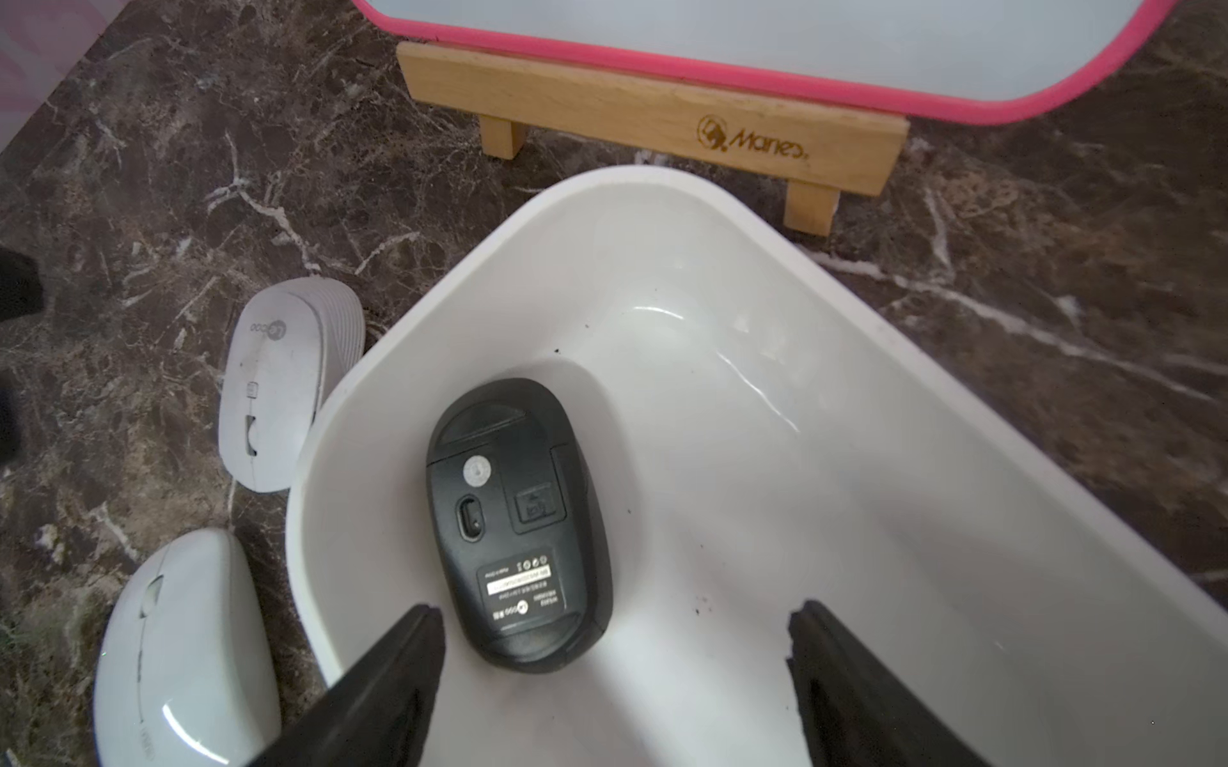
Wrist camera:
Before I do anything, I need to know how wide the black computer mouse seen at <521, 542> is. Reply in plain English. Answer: About 2.3 inches.
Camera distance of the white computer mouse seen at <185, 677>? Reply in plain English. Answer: Maybe 6.5 inches.
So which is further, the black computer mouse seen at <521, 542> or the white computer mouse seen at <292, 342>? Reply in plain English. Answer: The white computer mouse is deeper.
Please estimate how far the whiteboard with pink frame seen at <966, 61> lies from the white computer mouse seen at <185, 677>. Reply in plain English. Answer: 13.0 inches or so.
